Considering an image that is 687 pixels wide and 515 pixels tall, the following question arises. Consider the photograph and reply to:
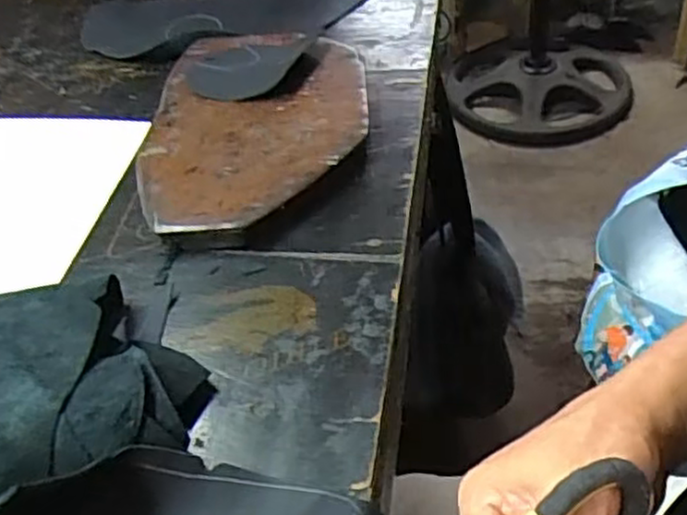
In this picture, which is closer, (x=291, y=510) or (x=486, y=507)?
(x=486, y=507)

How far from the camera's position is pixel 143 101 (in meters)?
0.675

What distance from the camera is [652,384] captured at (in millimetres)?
306

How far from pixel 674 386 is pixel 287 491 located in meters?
0.187

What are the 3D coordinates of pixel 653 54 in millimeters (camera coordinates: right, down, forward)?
(807, -528, 1895)

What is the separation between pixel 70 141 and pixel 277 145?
219 millimetres

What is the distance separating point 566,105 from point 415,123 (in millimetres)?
1335

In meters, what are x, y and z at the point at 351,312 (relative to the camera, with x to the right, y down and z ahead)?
(0.005, 0.034, 0.456)

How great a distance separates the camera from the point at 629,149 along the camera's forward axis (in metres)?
1.724

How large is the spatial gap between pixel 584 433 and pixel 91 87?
57.5 cm

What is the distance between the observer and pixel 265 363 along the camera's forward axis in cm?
43.4

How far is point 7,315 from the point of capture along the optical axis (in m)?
0.428

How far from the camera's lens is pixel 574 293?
1.407m

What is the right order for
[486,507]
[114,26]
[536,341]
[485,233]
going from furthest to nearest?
1. [536,341]
2. [485,233]
3. [114,26]
4. [486,507]

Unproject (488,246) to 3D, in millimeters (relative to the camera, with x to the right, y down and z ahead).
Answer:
(213, -16, 1070)

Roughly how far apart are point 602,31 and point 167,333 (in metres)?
1.906

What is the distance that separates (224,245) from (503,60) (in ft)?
5.279

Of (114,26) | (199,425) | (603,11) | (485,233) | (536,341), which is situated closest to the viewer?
(199,425)

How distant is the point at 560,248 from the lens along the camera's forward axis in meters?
1.514

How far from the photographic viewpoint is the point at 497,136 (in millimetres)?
1785

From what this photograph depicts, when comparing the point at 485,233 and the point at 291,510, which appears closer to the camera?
the point at 291,510

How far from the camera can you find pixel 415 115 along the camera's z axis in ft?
1.980
